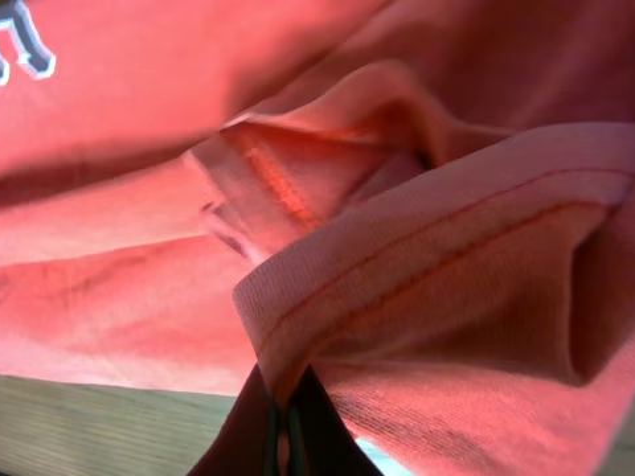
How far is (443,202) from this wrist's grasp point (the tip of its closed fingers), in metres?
0.058

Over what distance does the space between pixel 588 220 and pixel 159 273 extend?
15.4cm

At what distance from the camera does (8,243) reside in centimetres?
18.2

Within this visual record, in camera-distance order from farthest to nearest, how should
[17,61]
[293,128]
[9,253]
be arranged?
[9,253]
[17,61]
[293,128]

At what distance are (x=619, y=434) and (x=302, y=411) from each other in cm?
15.5

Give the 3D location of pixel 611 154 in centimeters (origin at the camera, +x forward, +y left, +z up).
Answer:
(11.8, -7.6, 2.2)

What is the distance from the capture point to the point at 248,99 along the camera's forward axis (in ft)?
0.502

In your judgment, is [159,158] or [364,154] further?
[159,158]

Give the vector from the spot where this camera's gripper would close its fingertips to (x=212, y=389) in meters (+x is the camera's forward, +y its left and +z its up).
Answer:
(0.104, 0.041, -0.037)

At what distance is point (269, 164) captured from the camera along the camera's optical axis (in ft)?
0.421

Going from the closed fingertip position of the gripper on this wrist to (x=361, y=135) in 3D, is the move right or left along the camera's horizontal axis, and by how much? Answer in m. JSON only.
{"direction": "right", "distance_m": 0.022}

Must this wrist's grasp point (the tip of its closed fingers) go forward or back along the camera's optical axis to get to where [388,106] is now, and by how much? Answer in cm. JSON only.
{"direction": "forward", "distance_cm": 3.6}

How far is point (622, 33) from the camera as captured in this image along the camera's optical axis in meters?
0.124

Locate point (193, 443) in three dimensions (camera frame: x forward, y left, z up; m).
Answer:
(0.237, 0.070, -0.116)

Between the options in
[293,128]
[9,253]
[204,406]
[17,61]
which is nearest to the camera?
[293,128]

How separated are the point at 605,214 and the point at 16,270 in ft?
0.799

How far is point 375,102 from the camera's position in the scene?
129mm

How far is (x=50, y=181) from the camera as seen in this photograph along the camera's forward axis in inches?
7.25

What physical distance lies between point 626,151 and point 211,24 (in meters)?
0.129

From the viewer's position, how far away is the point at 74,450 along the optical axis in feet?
0.909

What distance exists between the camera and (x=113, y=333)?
192 mm

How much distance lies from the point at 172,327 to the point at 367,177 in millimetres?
113

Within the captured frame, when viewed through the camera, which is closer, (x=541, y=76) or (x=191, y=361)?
(x=541, y=76)

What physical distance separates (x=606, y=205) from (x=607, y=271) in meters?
0.020

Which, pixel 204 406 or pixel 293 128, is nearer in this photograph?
pixel 293 128

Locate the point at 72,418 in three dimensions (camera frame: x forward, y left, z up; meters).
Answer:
(0.265, 0.160, -0.118)

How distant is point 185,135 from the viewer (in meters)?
0.161
